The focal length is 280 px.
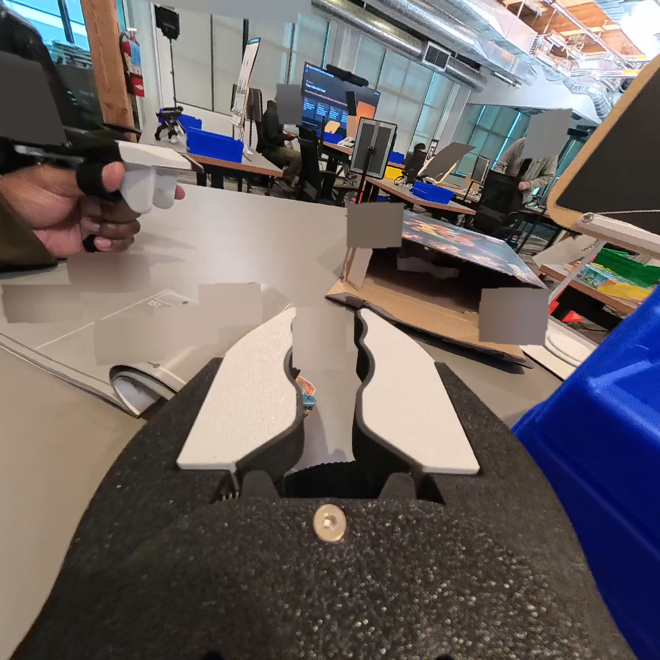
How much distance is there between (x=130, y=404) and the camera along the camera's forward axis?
0.575ft

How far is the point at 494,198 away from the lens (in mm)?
3327

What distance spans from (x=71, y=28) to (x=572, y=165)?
6254mm

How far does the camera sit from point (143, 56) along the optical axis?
14.217 ft

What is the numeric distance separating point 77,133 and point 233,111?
2.301 m

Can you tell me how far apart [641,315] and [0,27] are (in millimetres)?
438

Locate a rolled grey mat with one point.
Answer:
(143, 385)

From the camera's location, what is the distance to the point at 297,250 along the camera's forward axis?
477 mm

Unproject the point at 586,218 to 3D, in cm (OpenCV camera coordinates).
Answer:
(35.1, -15.3, 37.9)

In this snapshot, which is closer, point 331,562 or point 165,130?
point 331,562

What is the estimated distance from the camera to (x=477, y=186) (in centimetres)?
406.5

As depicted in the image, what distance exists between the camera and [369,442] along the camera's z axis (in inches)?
2.77

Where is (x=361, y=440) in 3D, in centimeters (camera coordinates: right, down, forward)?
(0.8, 2.9, 7.3)

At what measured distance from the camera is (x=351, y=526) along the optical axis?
0.050m

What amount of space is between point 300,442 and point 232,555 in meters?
0.031

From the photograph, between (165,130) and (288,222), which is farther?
(165,130)

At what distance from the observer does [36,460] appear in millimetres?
148

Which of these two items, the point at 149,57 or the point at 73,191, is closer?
the point at 73,191
